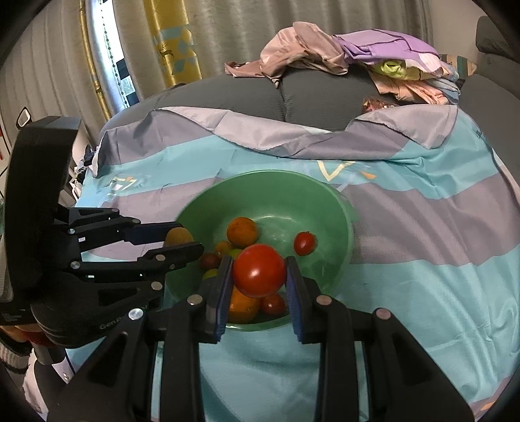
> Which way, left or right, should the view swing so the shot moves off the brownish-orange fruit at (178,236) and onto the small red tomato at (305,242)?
right
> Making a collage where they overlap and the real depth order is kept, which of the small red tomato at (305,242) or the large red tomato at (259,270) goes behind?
the small red tomato
